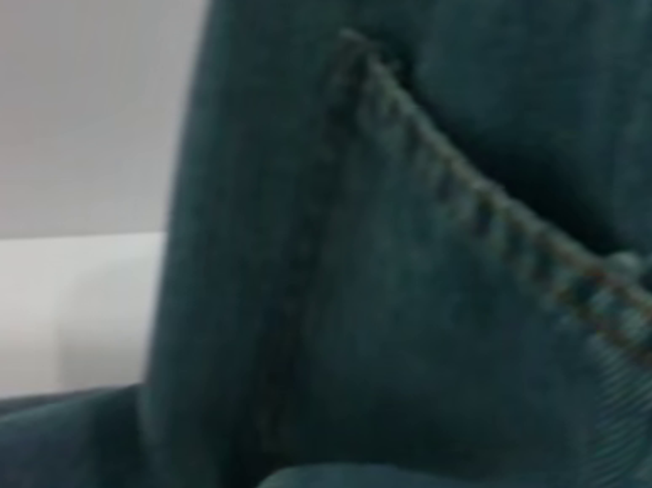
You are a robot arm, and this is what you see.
In the actual world, pixel 80,120 is how far from pixel 138,189? Report lengths in centimetres. Just the number.
4
Tell me the distance between the camera and pixel 138,189. Report lengths in centimetres. Just the number.
39
Please estimate how far pixel 74,312 lies from pixel 37,307. Report lengths in centimetres. Just the number.
1
